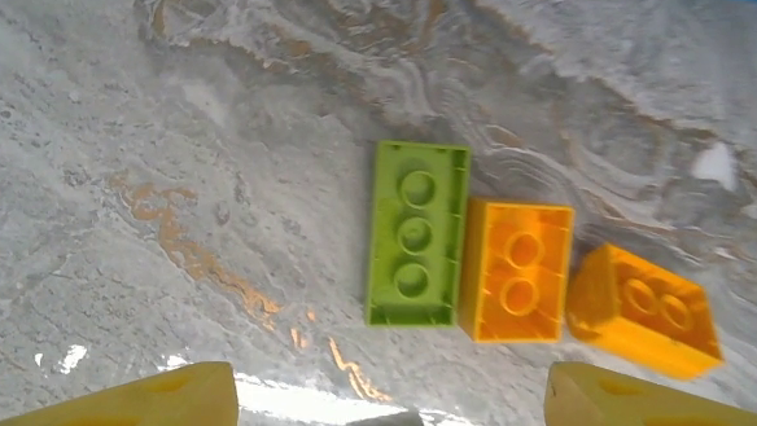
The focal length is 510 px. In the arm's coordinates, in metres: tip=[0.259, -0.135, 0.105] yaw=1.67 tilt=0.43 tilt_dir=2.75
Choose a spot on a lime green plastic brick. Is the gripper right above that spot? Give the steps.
Lime green plastic brick: pixel (421, 179)
Going straight down, the gripper lands at: (336, 279)
Error right in the picture ≈ 0.028 m
Error up in the picture ≈ 0.036 m
Picture right, in the arm's axes = (cos(yaw), sin(yaw)) = (cos(1.67), sin(1.67)) = (-0.099, 0.995)
Picture up, in the arm's axes = (-sin(yaw), cos(yaw)) = (-0.995, -0.099)
Move = error right * picture right + error up * picture up = 0.028 * (-0.099, 0.995) + 0.036 * (-0.995, -0.099) = (-0.039, 0.024) m
Target = tip + move = (0.259, -0.135) + (-0.039, 0.024) = (0.220, -0.111) m
Distance to move = sqrt((-0.039)^2 + 0.024^2) = 0.046 m
Lined up (within 0.02 m)? 0.046 >= 0.02, so no
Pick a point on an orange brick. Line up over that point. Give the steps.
Orange brick: pixel (516, 249)
Going straight down, the gripper lands at: (336, 279)
Error right in the picture ≈ 0.059 m
Error up in the picture ≈ 0.012 m
Picture right, in the arm's axes = (cos(yaw), sin(yaw)) = (cos(1.67), sin(1.67)) = (-0.099, 0.995)
Picture up, in the arm's axes = (-sin(yaw), cos(yaw)) = (-0.995, -0.099)
Move = error right * picture right + error up * picture up = 0.059 * (-0.099, 0.995) + 0.012 * (-0.995, -0.099) = (-0.018, 0.058) m
Target = tip + move = (0.259, -0.135) + (-0.018, 0.058) = (0.241, -0.077) m
Distance to move = sqrt((-0.018)^2 + 0.058^2) = 0.061 m
Already lined up (within 0.02 m)? 0.061 >= 0.02, so no
